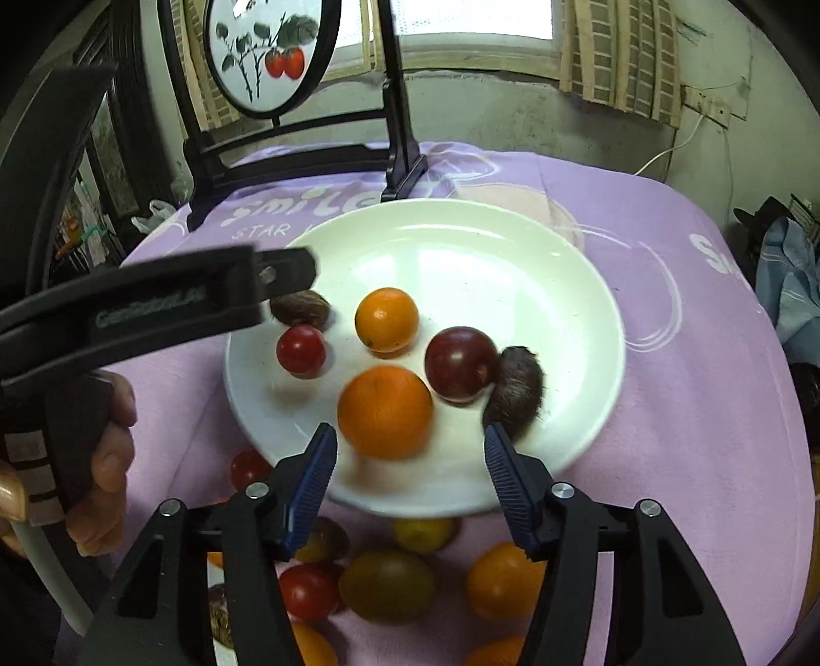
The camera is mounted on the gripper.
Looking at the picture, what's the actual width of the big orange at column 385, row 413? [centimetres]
4.5 centimetres
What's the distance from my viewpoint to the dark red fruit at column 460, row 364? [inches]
5.8 inches
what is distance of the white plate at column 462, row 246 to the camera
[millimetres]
252 millimetres
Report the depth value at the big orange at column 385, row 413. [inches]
5.2 inches
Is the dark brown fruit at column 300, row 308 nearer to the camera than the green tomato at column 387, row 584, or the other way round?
The green tomato
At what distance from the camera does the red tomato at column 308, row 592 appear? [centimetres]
10.0 centimetres
